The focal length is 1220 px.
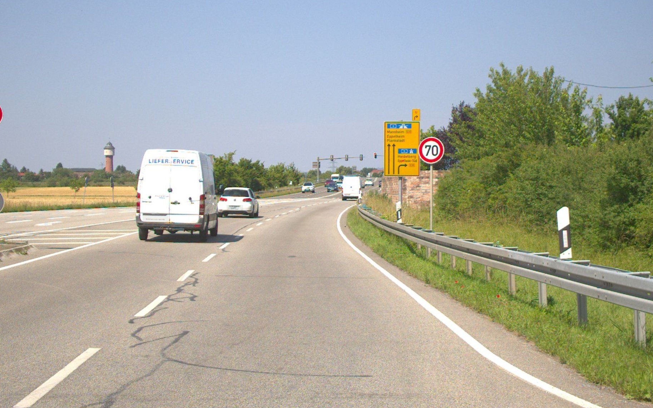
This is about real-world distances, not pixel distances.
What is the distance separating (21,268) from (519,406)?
1548 cm

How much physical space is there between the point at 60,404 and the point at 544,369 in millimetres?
4218

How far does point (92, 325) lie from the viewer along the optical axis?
13.4 meters

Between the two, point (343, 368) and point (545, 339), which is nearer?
point (343, 368)

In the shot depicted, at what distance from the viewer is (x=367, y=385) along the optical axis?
9593mm

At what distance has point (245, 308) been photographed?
15.8 metres

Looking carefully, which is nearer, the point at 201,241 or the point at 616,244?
the point at 616,244

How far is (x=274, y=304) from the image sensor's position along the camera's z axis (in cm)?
1636

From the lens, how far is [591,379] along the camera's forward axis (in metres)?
10.1

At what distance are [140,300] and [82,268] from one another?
632cm

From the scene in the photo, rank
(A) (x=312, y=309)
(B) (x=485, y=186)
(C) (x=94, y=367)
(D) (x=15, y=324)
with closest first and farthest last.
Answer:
(C) (x=94, y=367) < (D) (x=15, y=324) < (A) (x=312, y=309) < (B) (x=485, y=186)

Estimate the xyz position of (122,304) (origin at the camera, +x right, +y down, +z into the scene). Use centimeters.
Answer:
(-267, 131, 1605)

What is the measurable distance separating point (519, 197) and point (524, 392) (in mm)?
30511

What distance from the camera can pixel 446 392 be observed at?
924cm

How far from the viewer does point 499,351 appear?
11.7 metres

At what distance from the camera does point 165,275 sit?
2132 cm

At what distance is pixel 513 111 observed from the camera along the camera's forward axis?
4795 centimetres

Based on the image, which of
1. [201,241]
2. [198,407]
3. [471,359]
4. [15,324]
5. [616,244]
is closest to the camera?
[198,407]

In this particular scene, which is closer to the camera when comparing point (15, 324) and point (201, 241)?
point (15, 324)

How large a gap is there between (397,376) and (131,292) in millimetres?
8450

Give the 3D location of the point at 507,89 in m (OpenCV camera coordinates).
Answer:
(8.42, -5.31, 56.98)

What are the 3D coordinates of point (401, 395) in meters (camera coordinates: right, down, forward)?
(0.56, 1.42, 9.11)

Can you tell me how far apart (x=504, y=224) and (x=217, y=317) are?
900 inches
